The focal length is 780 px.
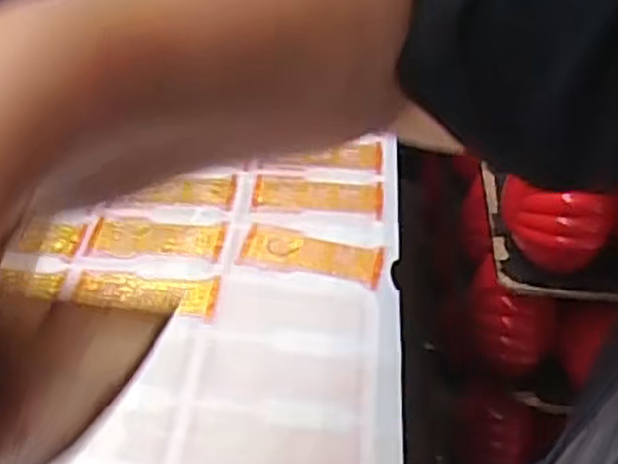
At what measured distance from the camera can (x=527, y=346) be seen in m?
0.834

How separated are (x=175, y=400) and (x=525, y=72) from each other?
27.4cm

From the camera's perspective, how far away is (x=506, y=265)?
2.523ft

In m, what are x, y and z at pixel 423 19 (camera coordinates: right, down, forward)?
(0.041, -0.076, 0.280)

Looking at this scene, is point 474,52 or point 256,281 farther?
point 256,281

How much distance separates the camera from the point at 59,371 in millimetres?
174

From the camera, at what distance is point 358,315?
1.616ft

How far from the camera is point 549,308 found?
2.554 feet

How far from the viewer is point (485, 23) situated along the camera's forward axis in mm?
264

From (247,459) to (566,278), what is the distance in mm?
428

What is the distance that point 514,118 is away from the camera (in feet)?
0.932

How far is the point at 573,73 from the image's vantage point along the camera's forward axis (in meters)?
0.264

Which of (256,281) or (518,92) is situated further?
(256,281)

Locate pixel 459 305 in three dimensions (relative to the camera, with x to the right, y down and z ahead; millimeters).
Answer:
(226, 111, 1205)

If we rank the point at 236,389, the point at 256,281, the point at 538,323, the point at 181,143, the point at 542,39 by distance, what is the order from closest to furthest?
1. the point at 181,143
2. the point at 542,39
3. the point at 236,389
4. the point at 256,281
5. the point at 538,323

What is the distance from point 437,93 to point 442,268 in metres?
0.958

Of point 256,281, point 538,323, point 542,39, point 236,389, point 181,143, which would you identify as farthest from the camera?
point 538,323

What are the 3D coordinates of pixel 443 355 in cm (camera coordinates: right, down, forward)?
(20.0, 18.5, 119.6)

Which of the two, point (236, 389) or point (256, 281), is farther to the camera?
point (256, 281)

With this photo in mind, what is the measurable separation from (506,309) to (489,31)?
0.620 m

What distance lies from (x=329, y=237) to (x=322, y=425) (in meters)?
0.147

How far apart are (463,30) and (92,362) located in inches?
6.69

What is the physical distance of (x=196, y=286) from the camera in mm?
505
